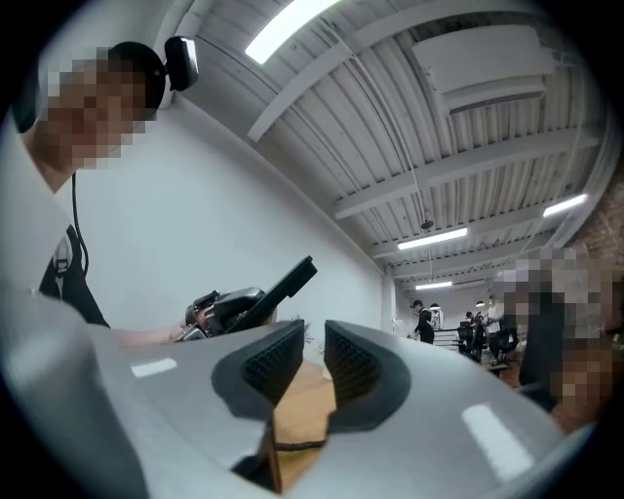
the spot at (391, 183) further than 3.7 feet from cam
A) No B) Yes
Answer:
B
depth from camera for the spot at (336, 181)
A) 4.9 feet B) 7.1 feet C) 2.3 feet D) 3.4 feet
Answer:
B
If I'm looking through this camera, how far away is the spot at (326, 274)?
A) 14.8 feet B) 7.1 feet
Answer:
B
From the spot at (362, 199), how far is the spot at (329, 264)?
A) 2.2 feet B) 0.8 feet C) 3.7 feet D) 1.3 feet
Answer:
C
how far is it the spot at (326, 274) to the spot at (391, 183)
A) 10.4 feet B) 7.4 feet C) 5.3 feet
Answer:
C
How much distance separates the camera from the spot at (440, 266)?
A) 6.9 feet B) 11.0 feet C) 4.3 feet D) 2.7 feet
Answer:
B
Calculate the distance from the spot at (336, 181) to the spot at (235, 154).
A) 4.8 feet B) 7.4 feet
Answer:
A
